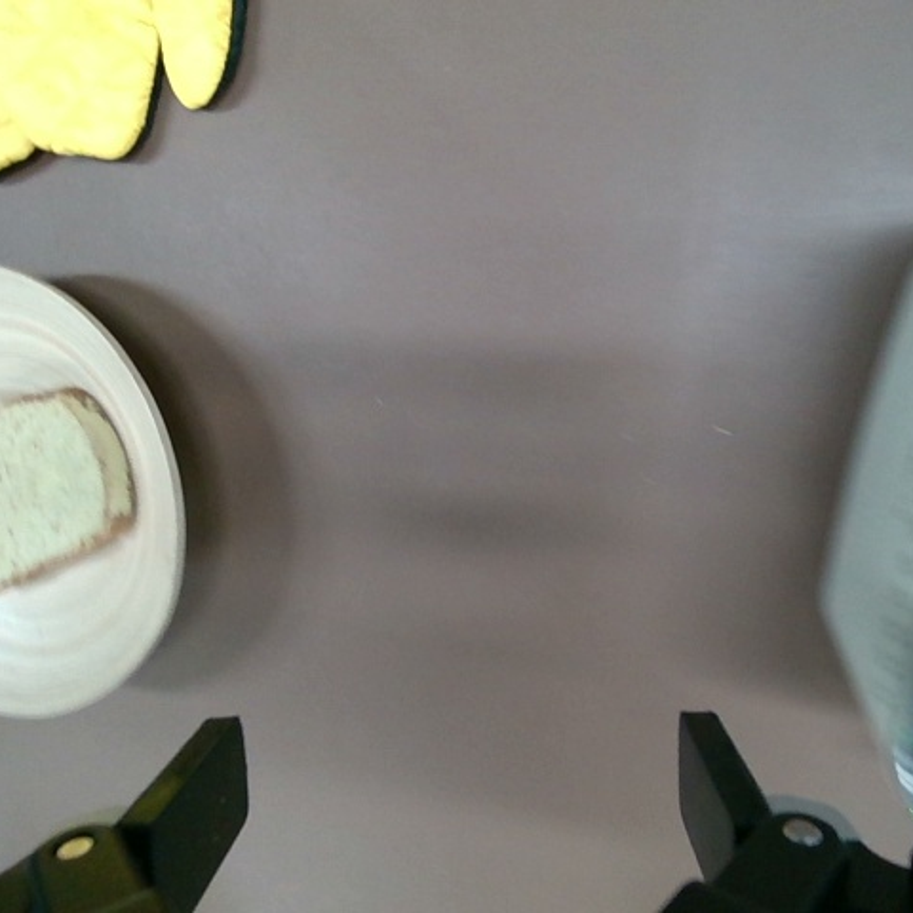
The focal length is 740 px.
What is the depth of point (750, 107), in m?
0.377
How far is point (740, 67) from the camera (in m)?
0.375
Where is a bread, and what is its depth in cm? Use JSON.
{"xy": [38, 480], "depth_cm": 49.7}
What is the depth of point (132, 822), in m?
0.115
